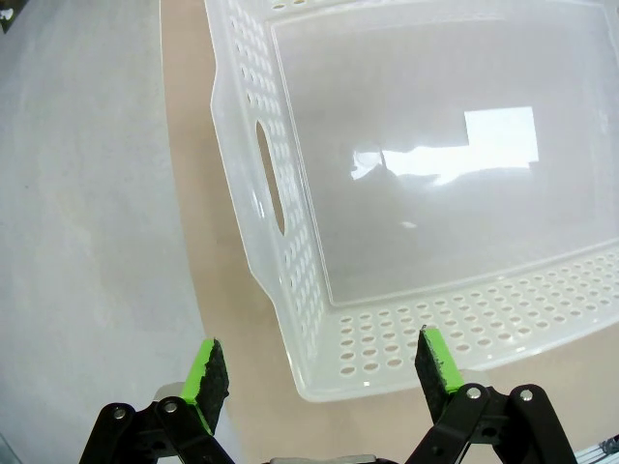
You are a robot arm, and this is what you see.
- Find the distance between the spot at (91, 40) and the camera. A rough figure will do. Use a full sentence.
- From the lens, the spot at (91, 40) is about 95 cm away.
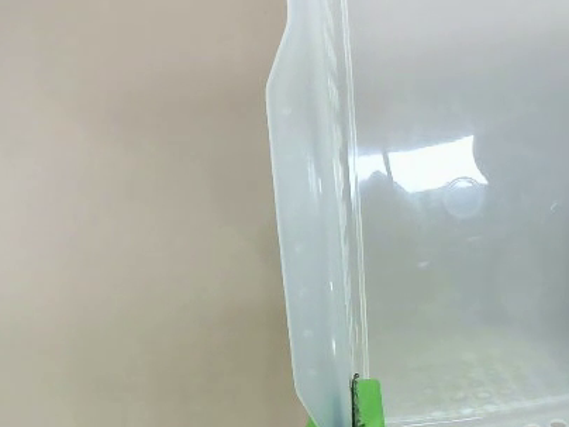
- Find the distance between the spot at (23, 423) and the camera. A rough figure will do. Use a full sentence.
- From the lens, the spot at (23, 423) is about 30 cm away.
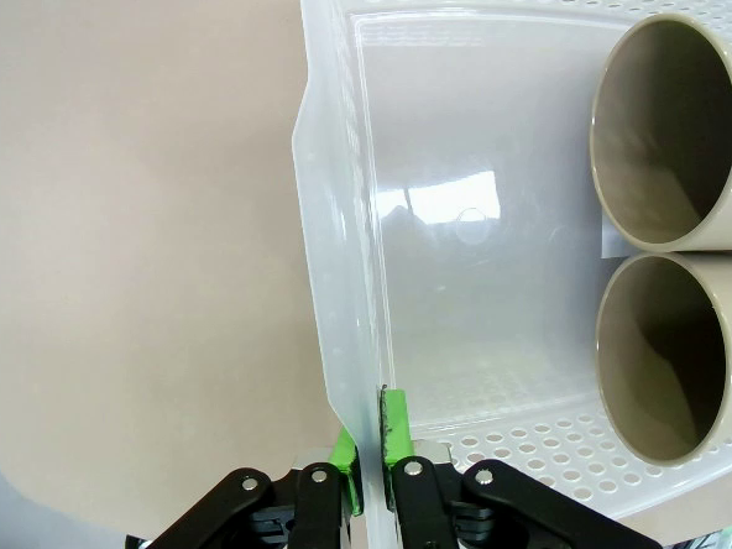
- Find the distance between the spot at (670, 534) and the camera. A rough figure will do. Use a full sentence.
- From the lens, the spot at (670, 534) is about 25 cm away.
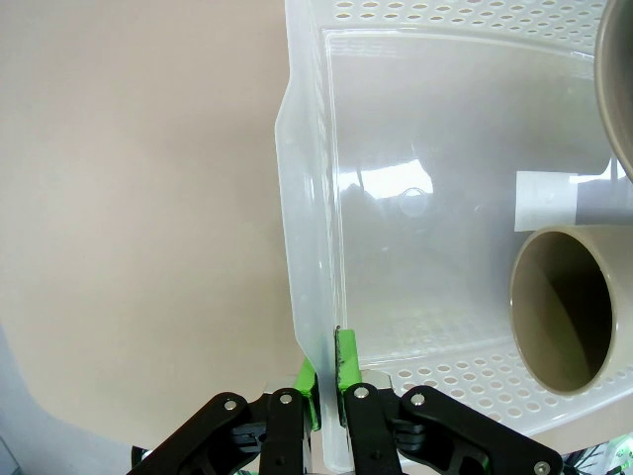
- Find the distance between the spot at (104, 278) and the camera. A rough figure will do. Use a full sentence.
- From the lens, the spot at (104, 278) is about 26 cm away.
